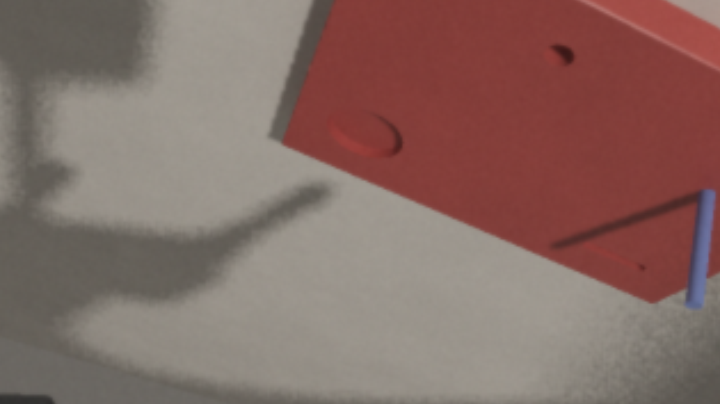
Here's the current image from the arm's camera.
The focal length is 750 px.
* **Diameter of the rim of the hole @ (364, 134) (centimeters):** 2.5
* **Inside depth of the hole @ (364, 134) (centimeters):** 0.4
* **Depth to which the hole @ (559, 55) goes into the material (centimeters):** 0.5
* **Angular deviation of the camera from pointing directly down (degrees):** 62
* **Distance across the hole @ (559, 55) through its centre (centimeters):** 0.8
